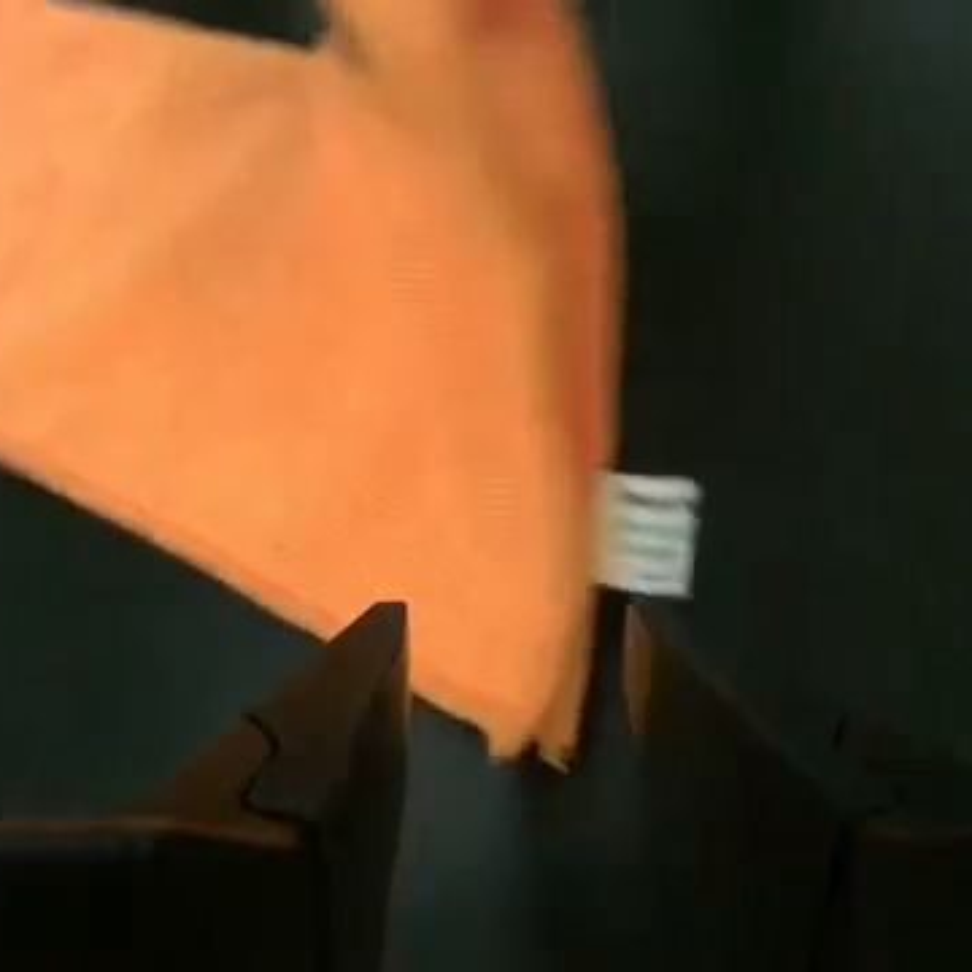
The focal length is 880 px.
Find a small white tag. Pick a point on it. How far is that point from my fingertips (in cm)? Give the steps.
Where the fingertips would meet: at (522, 648), depth ≈ 11.0 cm
Small white tag: at (649, 527), depth ≈ 18.9 cm
Ahead = object depth - fingertip depth = 18.9 - 11.0 = 7.9 cm
Right of the fingertips ≈ 3.5 cm
Down from the fingertips ≈ -1.2 cm
Total distance = √(ahead² + right² + down²) = √(7.9² + 3.5² + (-1.2)²) = 8.7 cm
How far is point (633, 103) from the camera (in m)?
0.242
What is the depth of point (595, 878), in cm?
16.3
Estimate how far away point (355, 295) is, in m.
0.212
